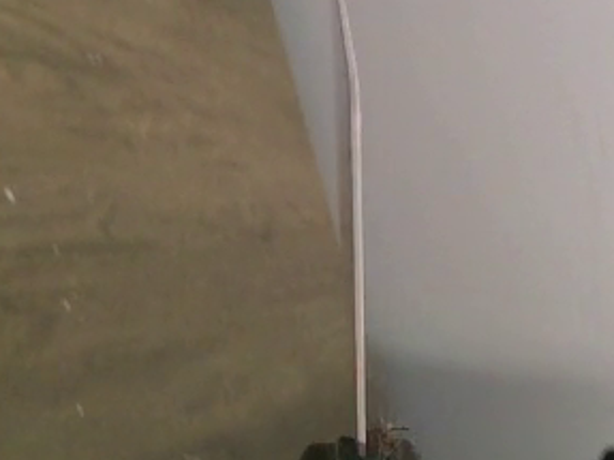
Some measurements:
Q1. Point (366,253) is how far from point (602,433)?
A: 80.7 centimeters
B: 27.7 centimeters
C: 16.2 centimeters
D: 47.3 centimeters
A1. B

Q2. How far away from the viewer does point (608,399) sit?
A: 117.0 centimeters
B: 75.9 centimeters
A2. B

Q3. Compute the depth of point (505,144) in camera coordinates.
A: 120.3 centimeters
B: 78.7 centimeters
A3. B

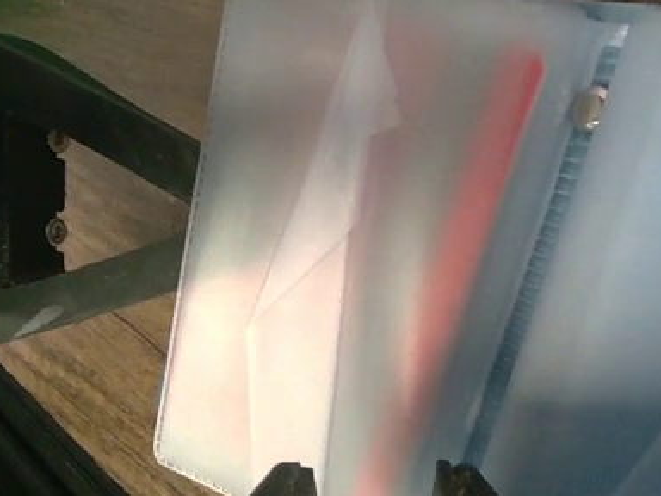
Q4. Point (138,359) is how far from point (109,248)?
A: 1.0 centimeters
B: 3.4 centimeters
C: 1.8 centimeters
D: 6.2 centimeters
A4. B

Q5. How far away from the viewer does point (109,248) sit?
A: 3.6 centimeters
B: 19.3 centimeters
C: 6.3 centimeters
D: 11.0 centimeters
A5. B

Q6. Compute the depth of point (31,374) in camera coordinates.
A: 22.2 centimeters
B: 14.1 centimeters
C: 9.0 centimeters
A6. A

